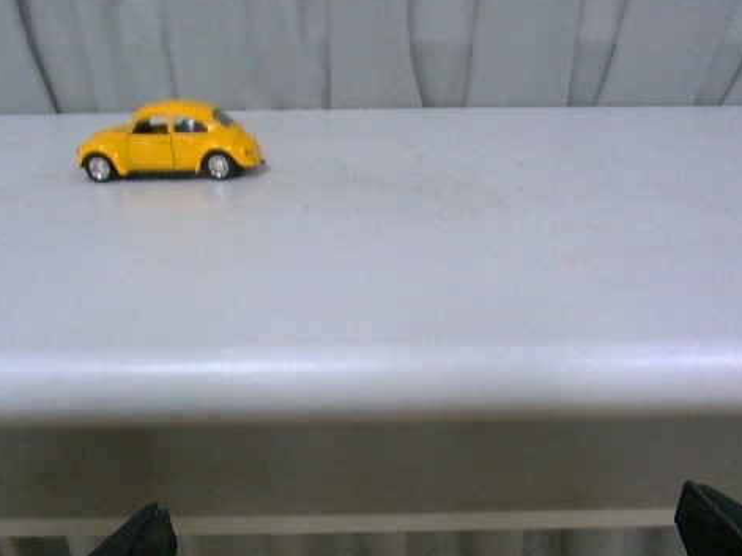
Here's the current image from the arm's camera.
[INFO] the toy near (x=174, y=137) left-right relation to gripper: left
[INFO] the toy near (x=174, y=137) depth along approach from the gripper tips (cm): 35.4
